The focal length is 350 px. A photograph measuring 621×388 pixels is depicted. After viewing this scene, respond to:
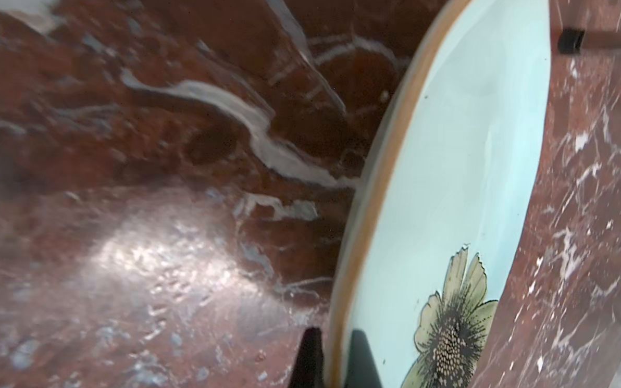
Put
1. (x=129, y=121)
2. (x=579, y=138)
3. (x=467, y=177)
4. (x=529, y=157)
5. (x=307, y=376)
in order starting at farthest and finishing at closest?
(x=579, y=138) → (x=529, y=157) → (x=467, y=177) → (x=129, y=121) → (x=307, y=376)

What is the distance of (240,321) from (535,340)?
0.326 meters

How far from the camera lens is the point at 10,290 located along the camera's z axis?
4.42 inches

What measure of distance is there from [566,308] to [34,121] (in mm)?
455

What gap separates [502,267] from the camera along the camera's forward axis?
0.669 ft

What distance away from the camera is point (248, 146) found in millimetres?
128

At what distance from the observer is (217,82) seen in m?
0.115

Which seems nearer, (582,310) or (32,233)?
(32,233)

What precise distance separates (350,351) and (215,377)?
9.7 centimetres

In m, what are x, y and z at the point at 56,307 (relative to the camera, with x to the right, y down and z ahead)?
(-0.076, 0.031, 0.120)

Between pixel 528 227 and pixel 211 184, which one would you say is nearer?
pixel 211 184

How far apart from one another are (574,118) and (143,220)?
283mm

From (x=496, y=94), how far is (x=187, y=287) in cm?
14.7

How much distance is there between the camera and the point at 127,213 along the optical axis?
0.388 feet

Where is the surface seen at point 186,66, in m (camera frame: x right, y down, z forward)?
(-0.038, -0.037, 0.109)

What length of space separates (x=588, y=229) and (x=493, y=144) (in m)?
0.252

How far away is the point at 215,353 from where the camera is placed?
0.156m

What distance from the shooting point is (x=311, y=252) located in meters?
0.161

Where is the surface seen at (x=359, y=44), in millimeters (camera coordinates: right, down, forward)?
(20, -56, 133)

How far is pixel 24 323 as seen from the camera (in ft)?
0.385

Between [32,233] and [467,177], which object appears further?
[467,177]

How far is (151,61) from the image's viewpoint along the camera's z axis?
10.4 cm

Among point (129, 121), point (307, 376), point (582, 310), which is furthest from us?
point (582, 310)
